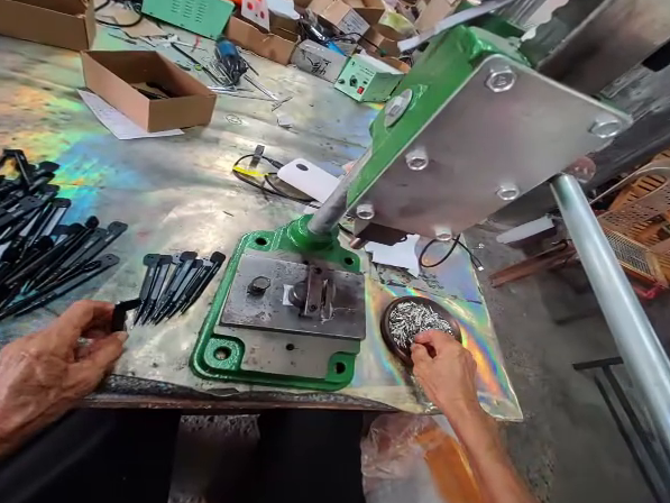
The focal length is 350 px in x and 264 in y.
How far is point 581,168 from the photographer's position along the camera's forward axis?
216 mm

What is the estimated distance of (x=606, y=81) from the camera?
0.395 feet

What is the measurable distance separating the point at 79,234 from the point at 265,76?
0.632 m

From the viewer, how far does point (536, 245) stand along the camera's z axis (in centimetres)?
188.4

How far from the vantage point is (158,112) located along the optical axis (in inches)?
18.72

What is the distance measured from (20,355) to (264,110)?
63.1cm

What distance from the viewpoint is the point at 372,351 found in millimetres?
446

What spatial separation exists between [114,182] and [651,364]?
527 millimetres

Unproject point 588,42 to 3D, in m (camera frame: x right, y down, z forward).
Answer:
(0.089, -0.097, 0.109)

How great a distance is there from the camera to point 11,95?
0.459m

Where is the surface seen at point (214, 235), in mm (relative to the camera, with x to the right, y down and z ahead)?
(-151, -30, 454)

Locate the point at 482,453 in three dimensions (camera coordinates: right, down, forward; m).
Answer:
(0.123, 0.220, 0.315)

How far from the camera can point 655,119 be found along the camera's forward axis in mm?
1074

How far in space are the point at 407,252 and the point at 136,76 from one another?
1.869 feet

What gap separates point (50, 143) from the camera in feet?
1.436

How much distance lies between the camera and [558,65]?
0.117 m

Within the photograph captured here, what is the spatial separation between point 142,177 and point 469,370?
49.1 centimetres

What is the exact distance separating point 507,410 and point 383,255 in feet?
0.995
